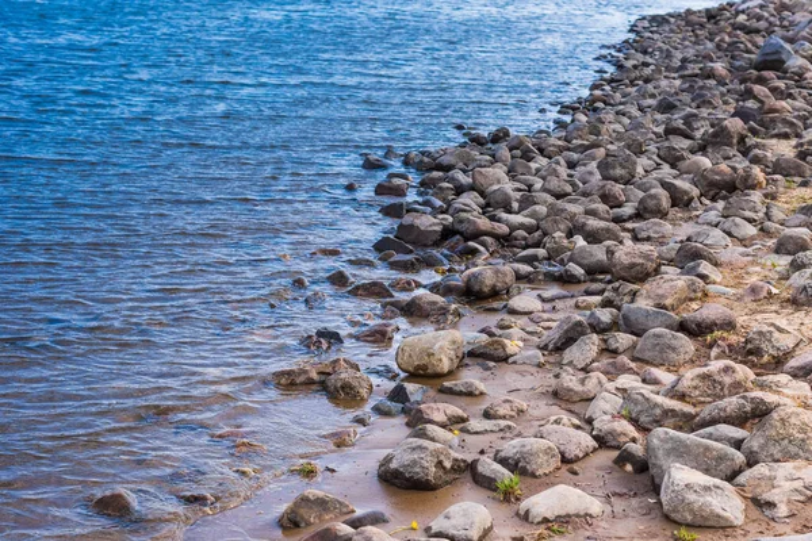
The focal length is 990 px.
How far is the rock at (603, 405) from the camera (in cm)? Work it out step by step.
Edges: (584, 413), (622, 400)
Real size: about 24.9 cm
Size in pixels = sqrt((622 - 584)^2 + (413 - 400)^2) = 40 px
Distance = focal length * real size / size in pixels = 990 * 24.9 / 40 = 616.3 cm
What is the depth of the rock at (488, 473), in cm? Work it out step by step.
Edges: (471, 461), (503, 480)
Real size: about 20.4 cm
Size in pixels = sqrt((503 - 471)^2 + (480 - 461)^2) = 37 px
Distance = focal length * real size / size in pixels = 990 * 20.4 / 37 = 545.8 cm
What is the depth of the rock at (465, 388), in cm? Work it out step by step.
Edges: (438, 388), (485, 388)
Real size: about 32.3 cm
Size in pixels = 485 - 438 = 47 px
Distance = focal length * real size / size in pixels = 990 * 32.3 / 47 = 680.4 cm
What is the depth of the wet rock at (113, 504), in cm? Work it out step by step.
Edges: (91, 504), (136, 504)
Real size: about 24.7 cm
Size in pixels = 136 - 91 = 45 px
Distance = focal length * real size / size in pixels = 990 * 24.7 / 45 = 543.4 cm
